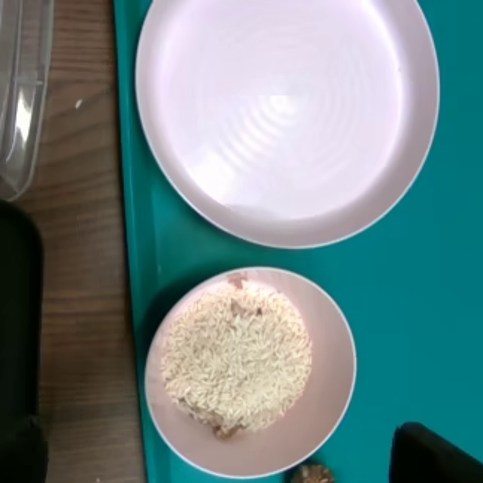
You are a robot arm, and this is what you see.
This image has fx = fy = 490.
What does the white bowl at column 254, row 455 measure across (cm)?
12 centimetres
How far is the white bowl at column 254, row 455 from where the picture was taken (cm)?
29 centimetres
